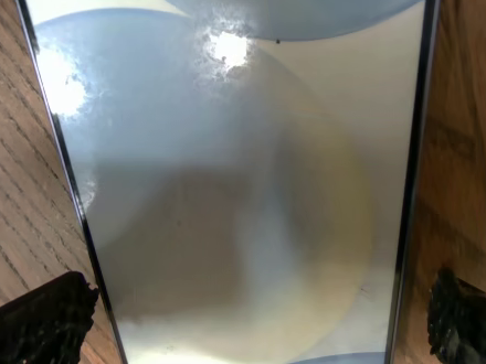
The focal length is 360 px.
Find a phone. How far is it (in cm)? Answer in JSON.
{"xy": [233, 76], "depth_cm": 7.3}
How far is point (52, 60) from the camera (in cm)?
7.5
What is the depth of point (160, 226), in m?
0.088
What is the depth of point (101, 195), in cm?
8.6
